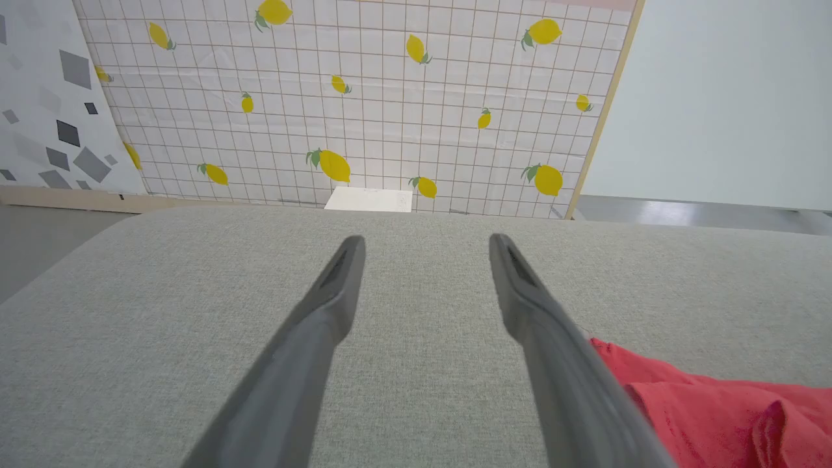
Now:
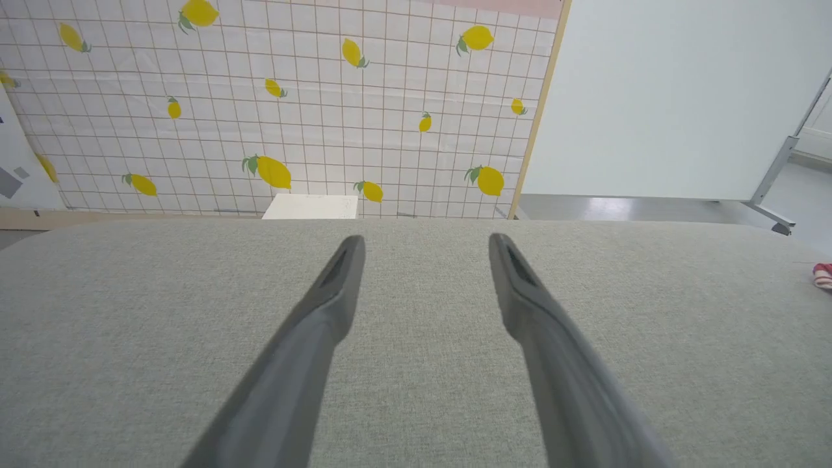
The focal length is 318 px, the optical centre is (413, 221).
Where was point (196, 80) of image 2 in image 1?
[268, 76]
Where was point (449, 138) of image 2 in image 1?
[508, 135]
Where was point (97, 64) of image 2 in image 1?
[181, 61]
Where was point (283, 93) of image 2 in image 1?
[348, 90]
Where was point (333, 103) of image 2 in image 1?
[395, 98]
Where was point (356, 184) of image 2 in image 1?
[411, 180]
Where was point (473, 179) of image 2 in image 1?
[530, 178]
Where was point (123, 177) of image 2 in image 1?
[199, 166]
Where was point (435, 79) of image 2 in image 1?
[498, 75]
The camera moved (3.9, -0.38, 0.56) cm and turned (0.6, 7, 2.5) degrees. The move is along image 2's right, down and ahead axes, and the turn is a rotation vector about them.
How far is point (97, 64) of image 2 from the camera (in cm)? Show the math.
In image 1: (181, 61)
Lens distortion: too large to triangulate
Depth ≈ 66.7 cm
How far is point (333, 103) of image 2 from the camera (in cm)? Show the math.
In image 1: (395, 98)
Lens distortion: small
Without the rotation = (395, 98) rotated by (-0.6, -7, -2.5) degrees = (350, 102)
Parallax in x = 350 - 333 = 17 px
Pixels from centre = 350 - 413 = -63 px
Depth = (focal length · move right - pixels from centre · move ahead) / parallax = (318 · 3.9 - (-63) · 0.56) / 17 = (1240.2 - (-35.28)) / 17 = 1275.48 / 17 = 75.0 cm
